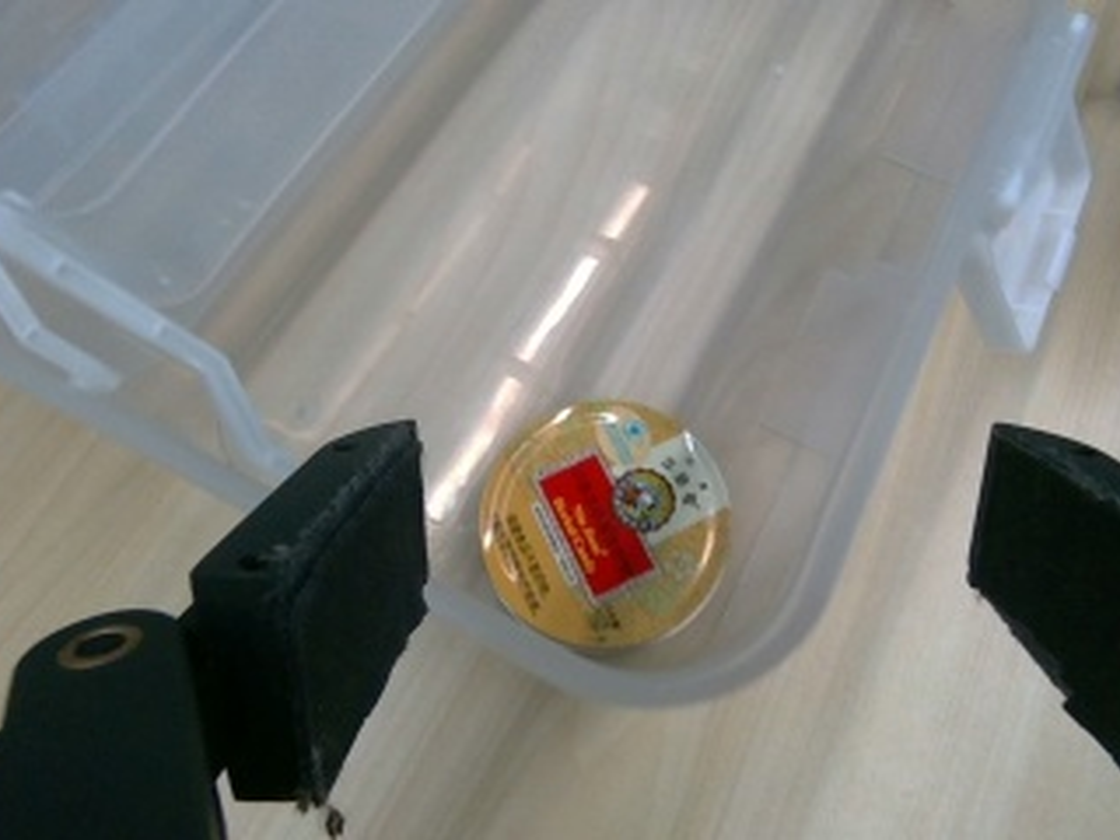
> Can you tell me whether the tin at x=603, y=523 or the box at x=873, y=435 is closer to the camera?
tin
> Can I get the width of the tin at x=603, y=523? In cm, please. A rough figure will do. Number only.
7
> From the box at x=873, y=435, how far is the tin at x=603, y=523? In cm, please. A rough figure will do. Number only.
10
